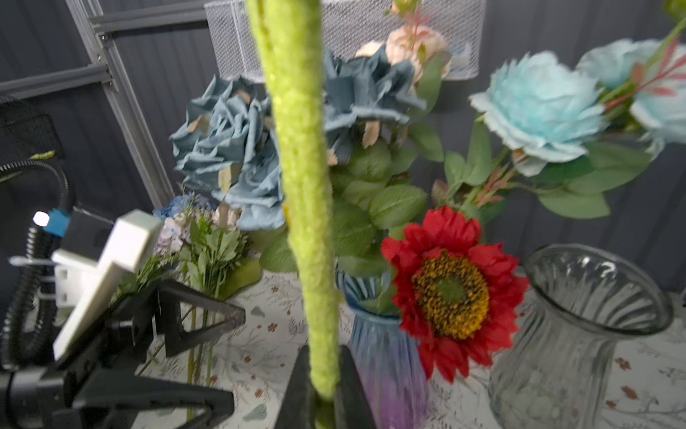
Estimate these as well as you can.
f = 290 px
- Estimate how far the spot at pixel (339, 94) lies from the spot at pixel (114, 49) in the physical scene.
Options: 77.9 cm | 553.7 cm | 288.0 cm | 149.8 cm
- 77.9 cm
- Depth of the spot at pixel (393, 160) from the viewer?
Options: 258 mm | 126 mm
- 258 mm
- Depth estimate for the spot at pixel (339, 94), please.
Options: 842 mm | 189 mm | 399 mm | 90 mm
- 189 mm
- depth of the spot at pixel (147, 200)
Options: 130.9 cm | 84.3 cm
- 84.3 cm
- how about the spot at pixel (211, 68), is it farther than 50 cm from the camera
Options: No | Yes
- Yes
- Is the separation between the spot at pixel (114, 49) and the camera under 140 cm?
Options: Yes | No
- Yes
